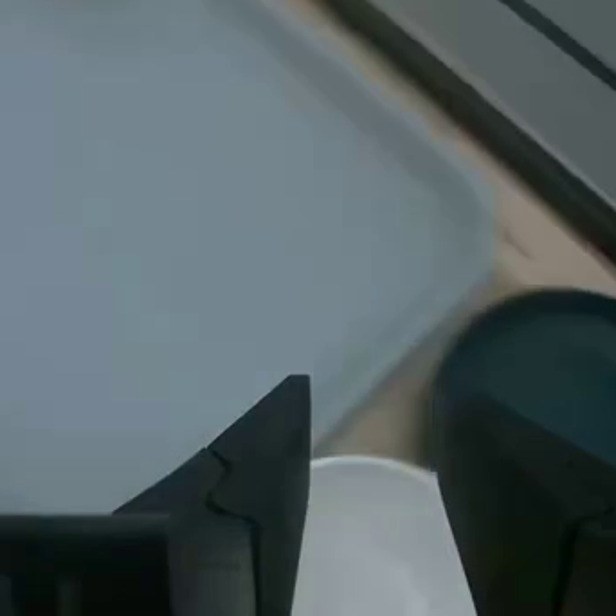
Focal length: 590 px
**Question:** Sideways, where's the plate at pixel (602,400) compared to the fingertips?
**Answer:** Right by 149 millimetres.

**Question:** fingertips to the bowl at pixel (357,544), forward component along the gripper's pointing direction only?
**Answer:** 132 millimetres.

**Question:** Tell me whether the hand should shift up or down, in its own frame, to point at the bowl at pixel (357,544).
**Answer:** Down.

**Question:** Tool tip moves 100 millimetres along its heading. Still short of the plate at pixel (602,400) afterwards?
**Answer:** Yes.

